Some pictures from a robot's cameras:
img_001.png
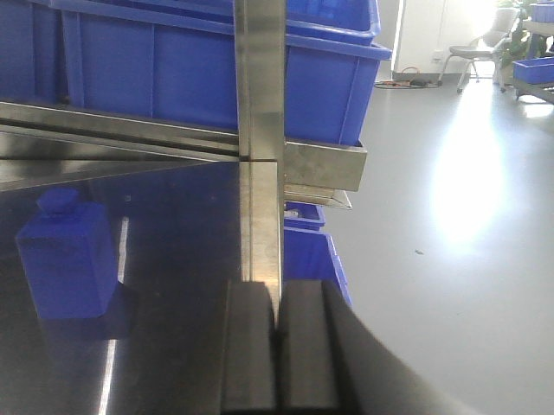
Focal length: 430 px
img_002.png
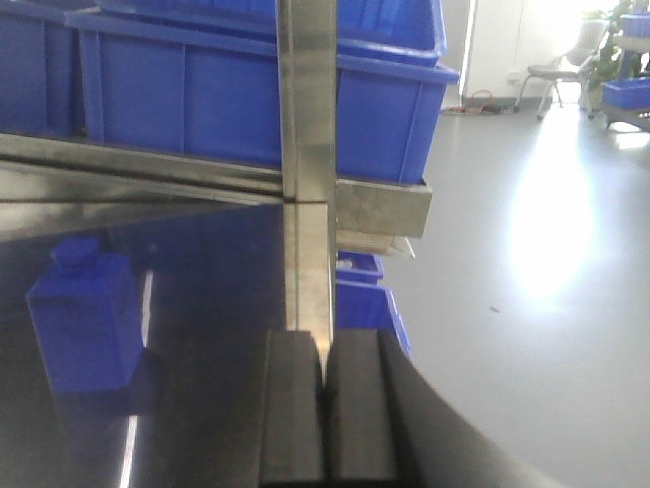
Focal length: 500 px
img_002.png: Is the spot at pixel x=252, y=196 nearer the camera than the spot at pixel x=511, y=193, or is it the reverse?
The spot at pixel x=252, y=196, it seems.
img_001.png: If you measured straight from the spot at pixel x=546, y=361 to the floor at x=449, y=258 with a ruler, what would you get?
52.6 cm
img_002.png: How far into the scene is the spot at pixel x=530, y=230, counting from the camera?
The depth is 230.3 cm.
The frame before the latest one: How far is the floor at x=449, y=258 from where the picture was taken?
Roughly 168.6 cm.
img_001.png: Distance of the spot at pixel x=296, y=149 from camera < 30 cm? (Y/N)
N.
